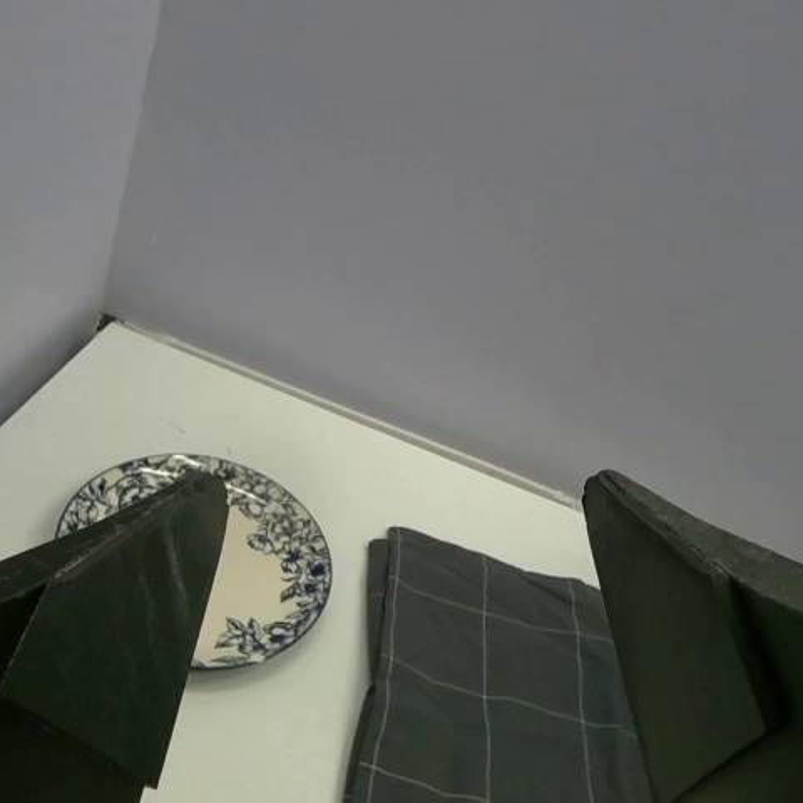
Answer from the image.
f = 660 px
Query: gap between jaw tips and the plate seen at [276, 569]? No need to be exact.
Result: ~445 mm
